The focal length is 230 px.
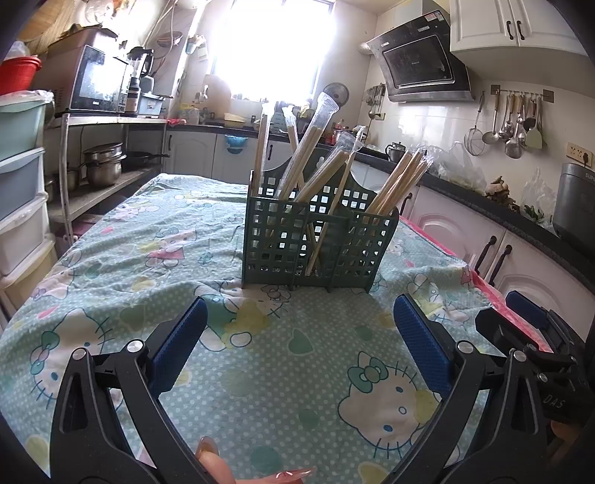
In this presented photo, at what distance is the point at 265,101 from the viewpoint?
206.7cm

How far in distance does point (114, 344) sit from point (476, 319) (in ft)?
0.922

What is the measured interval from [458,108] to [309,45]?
5.927 ft

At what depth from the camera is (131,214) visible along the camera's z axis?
1.151ft

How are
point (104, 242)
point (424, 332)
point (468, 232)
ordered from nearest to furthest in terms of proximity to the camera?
point (424, 332) < point (104, 242) < point (468, 232)

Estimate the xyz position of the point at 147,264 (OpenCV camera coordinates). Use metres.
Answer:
(-0.189, 0.035, 0.243)

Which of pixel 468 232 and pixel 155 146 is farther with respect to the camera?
pixel 155 146

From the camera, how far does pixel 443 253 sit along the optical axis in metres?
0.496

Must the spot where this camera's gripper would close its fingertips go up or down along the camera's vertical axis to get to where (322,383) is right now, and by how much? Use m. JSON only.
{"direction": "down", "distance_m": 0.084}

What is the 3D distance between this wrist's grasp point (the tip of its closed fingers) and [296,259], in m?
0.133

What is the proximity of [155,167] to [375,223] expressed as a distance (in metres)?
1.670

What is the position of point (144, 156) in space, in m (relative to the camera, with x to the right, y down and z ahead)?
(-1.066, -0.568, 1.278)

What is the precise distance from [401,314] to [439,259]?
17.62 inches

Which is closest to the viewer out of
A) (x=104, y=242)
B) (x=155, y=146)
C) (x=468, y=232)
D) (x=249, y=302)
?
(x=249, y=302)

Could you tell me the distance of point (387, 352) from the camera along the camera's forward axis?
200 millimetres

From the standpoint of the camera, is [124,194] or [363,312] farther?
[124,194]

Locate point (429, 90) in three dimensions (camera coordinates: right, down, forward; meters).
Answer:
(0.907, -1.004, 1.132)

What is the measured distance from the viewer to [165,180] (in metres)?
0.532

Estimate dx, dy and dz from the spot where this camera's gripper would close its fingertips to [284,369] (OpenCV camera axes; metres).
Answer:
(-0.010, 0.074, 0.036)

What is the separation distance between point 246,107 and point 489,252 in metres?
2.310

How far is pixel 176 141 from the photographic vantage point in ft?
4.983

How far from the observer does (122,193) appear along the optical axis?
3.556ft

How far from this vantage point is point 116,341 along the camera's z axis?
138mm

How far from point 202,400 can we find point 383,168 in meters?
1.045

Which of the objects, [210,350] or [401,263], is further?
[401,263]

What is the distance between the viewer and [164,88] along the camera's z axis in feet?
4.791

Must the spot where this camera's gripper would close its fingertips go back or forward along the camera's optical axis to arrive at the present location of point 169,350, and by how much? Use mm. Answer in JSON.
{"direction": "back", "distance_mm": 64}
